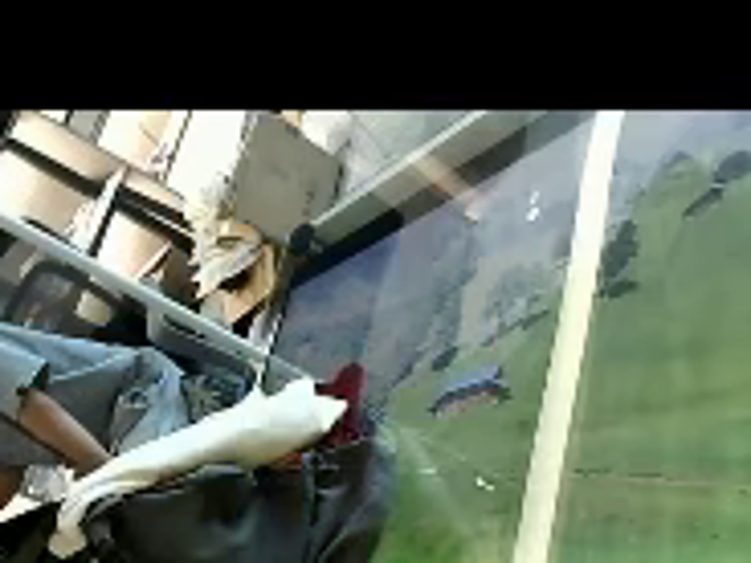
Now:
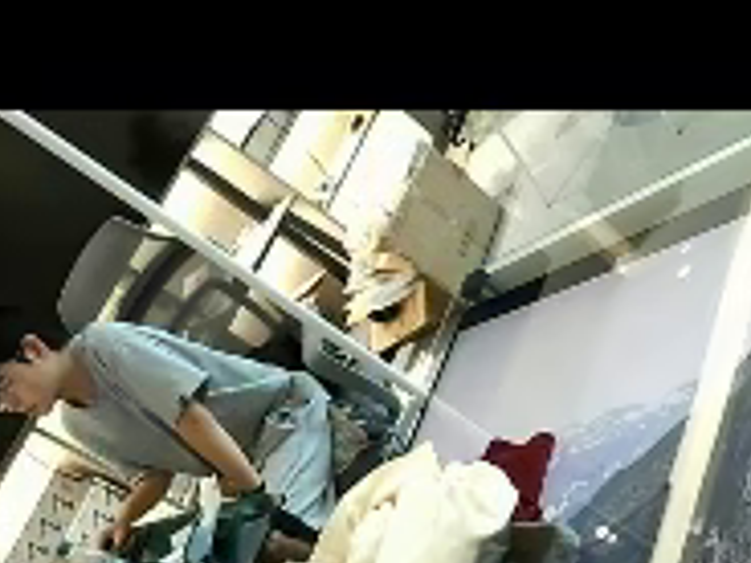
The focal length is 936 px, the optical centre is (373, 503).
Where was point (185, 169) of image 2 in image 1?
[4, 150]
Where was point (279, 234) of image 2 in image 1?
[116, 210]
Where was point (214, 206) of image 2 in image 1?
[42, 186]
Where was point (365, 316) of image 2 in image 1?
[214, 286]
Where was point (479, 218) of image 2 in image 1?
[320, 175]
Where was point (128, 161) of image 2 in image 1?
out of view
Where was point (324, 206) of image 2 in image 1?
[161, 177]
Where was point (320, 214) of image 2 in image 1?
[157, 185]
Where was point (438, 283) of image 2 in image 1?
[285, 246]
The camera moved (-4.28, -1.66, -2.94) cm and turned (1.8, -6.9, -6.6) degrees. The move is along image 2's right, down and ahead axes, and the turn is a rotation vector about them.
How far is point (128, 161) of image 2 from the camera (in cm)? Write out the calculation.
Same point in image 1: out of view, so can't triangulate
Depth by eye ≈ 356.3 cm
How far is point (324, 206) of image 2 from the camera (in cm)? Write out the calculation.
Same point in image 1: (161, 177)
Lens distortion: small
With the camera's turn undone = (161, 177) rotated by (-1.8, 6.9, 6.6) degrees = (314, 200)
Shift in x = 314 - 324 = -10 px
Pixels from centre = 314 - 373 = -59 px
Depth = (focal length * move right - pixels from centre * move ahead) / shift = (936 * (-4.28) - (-59) * (-2.94)) / (-10) = (-4006.08 - 173.46) / (-10) = -4179.54 / (-10) = 418.0 cm
